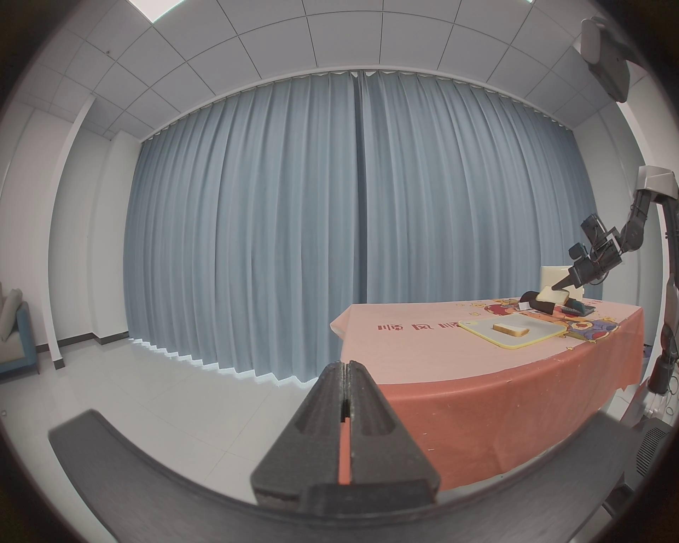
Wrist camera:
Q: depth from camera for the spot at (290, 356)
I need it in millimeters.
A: 1340 mm
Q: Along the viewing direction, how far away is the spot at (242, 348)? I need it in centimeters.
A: 133.9 cm
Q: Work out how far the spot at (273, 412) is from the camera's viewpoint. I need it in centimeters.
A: 95.0 cm
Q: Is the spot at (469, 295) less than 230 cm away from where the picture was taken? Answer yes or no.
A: Yes
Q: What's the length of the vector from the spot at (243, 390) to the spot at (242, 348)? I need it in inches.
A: 13.5 in
